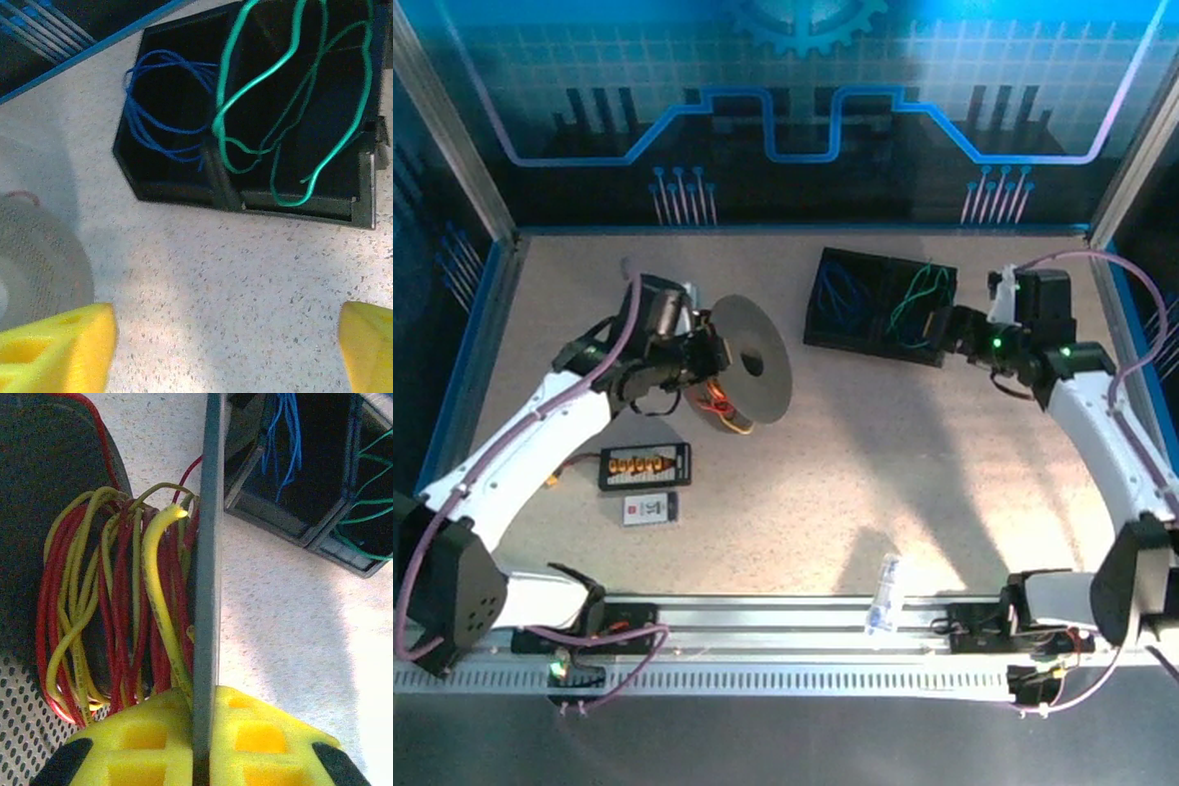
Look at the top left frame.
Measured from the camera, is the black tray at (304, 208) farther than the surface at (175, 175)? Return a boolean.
false
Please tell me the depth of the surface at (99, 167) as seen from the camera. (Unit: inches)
18.4 inches
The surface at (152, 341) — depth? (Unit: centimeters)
34.3 centimeters
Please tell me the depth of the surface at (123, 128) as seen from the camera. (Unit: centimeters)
32.9 centimeters
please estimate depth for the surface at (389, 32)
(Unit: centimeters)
20.5 centimeters
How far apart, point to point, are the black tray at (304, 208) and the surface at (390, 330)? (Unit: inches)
7.2 inches
